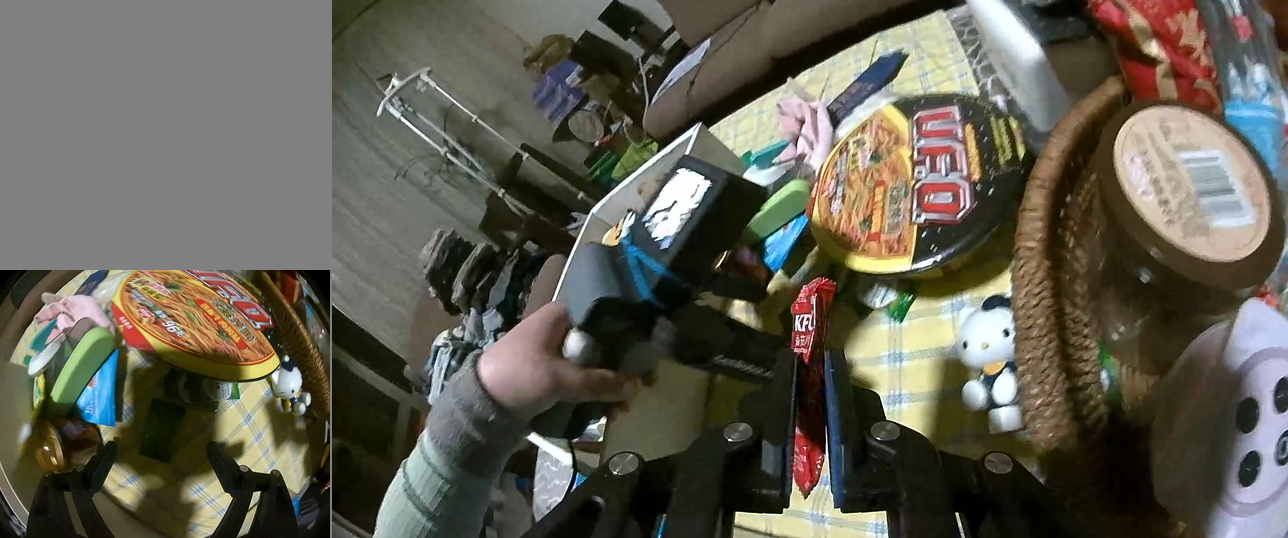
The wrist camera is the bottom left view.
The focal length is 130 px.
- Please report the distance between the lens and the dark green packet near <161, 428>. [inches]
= 5.4
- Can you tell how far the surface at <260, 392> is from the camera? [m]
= 0.134
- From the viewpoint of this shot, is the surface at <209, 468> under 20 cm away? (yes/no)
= yes
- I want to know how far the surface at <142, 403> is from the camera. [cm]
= 13.9
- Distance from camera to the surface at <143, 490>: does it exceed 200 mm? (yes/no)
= no
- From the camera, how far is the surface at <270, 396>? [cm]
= 13.4
